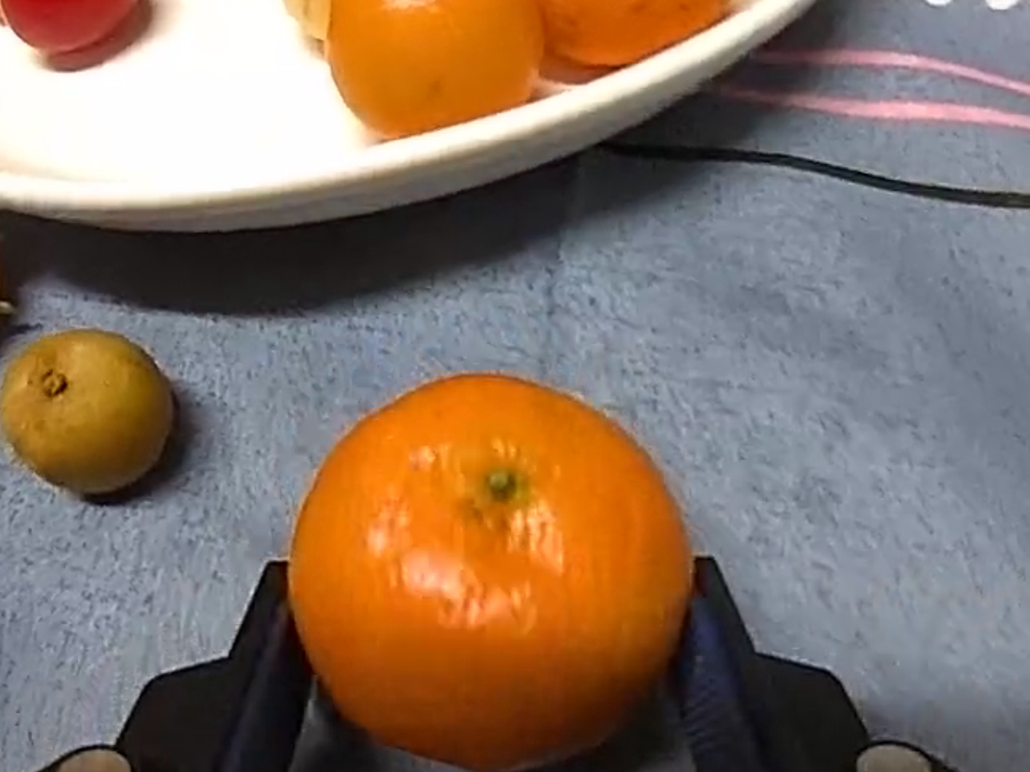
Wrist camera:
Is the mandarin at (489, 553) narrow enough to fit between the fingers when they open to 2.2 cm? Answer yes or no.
no
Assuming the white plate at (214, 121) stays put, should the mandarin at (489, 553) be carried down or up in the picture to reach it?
up
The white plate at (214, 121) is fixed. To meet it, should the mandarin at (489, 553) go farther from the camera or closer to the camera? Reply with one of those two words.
farther
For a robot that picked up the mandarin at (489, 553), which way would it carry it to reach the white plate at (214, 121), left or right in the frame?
left
